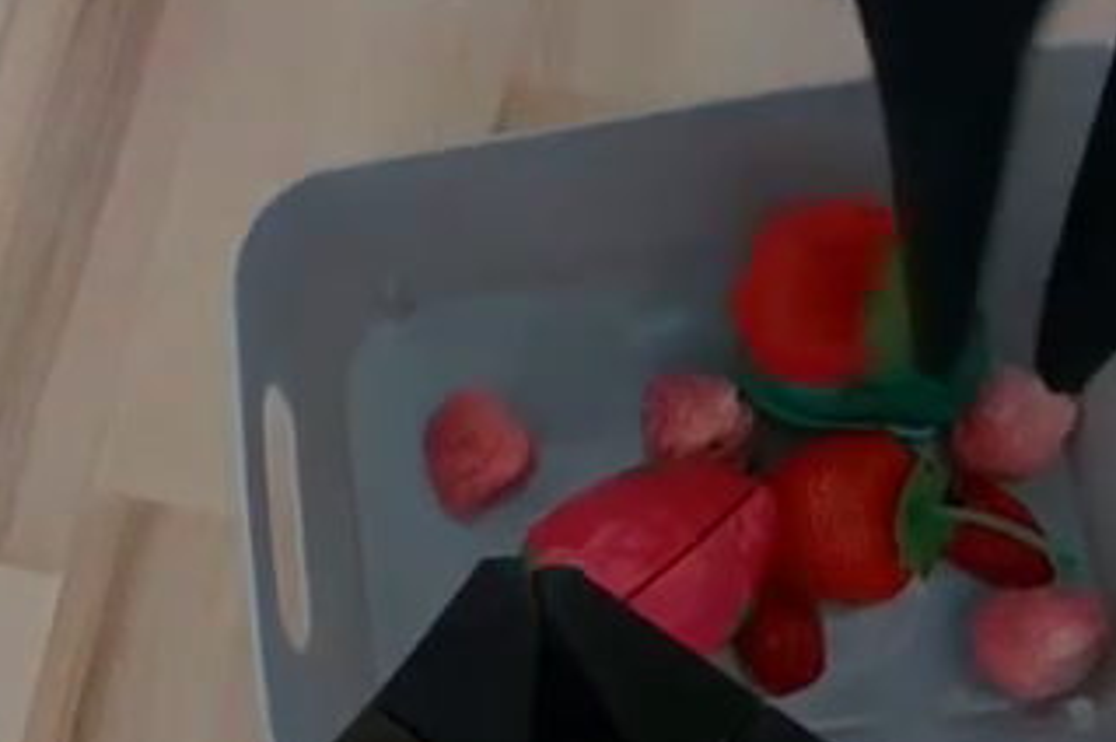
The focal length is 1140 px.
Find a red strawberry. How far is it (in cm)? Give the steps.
Location: (1012, 558)
Edge pixels: (1000, 484), (1000, 586)
Size in the image = 586 - 484 = 102 px
True size: about 2.4 cm
Distance = focal length * true size / size in the image = 1140 * 2.4 / 102 = 26.8 cm
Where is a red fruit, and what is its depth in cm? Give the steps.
Location: (474, 435)
Edge pixels: (439, 408), (504, 495)
Size in the image = sqrt((504 - 439)^2 + (495 - 408)^2) = 109 px
True size: about 2.8 cm
Distance = focal length * true size / size in the image = 1140 * 2.8 / 109 = 29.3 cm
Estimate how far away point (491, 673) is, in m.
0.08
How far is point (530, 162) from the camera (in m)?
0.25
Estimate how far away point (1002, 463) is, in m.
0.27
